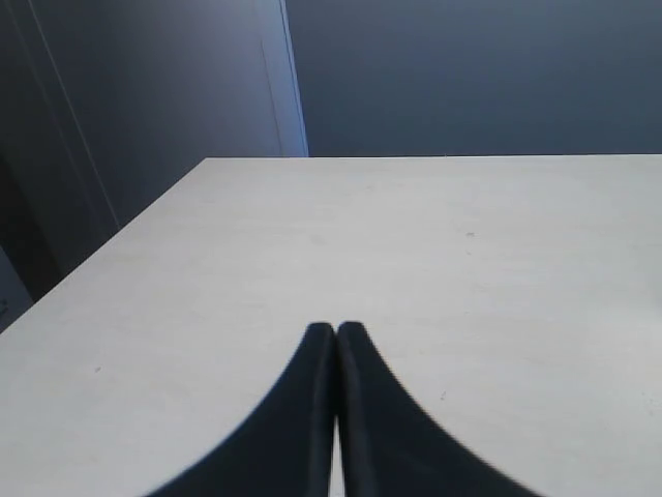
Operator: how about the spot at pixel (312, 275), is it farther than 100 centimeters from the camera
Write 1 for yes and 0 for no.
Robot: 0
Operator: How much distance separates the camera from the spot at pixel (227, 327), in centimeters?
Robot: Somewhere near 44 centimeters.
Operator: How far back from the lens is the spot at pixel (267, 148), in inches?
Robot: That's 44 inches.
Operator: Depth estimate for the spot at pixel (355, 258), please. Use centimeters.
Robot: Somewhere near 52 centimeters.
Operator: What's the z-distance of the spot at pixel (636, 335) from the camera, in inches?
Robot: The depth is 15 inches.
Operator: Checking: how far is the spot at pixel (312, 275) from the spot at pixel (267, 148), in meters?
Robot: About 0.66 meters.
